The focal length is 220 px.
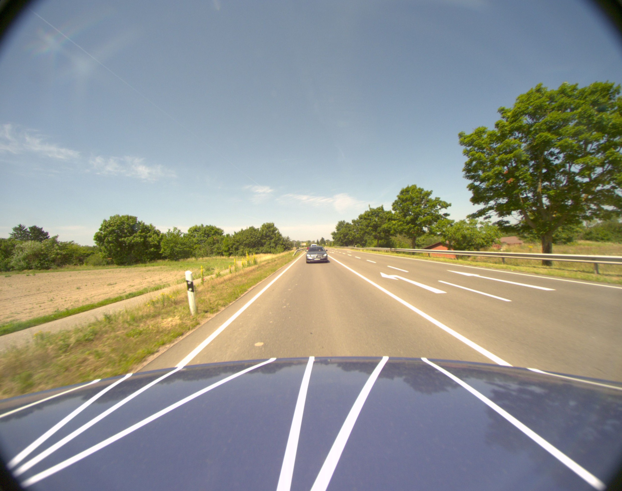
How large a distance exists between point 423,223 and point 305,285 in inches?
837

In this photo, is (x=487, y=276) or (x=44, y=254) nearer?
(x=487, y=276)

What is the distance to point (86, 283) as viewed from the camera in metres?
22.2

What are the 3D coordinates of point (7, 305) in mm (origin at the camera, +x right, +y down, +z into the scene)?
(-18919, 3593, 13563)

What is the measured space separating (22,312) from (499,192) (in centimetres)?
2776

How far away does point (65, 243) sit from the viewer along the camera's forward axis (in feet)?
159

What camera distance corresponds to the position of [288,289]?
329 inches

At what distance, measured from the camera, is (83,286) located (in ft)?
66.4

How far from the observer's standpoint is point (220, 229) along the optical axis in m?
72.2

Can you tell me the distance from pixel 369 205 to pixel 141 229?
1997 inches

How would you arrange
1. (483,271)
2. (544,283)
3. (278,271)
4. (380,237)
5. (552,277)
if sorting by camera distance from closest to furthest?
(544,283), (552,277), (483,271), (278,271), (380,237)

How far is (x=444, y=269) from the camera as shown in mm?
12585

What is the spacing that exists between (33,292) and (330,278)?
2575 cm

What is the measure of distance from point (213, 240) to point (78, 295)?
3964 centimetres

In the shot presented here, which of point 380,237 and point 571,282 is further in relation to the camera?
point 380,237

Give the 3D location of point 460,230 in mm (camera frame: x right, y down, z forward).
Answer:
(24291, -2919, 35782)

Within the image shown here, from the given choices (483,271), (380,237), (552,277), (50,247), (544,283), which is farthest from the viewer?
(50,247)

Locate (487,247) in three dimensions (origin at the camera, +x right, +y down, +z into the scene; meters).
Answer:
(27.97, -0.13, 34.96)

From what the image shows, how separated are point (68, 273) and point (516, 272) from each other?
5599cm

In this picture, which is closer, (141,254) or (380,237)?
(380,237)

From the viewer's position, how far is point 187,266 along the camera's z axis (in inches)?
1510

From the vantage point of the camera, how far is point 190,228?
6733cm

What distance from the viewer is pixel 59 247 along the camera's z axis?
4806cm
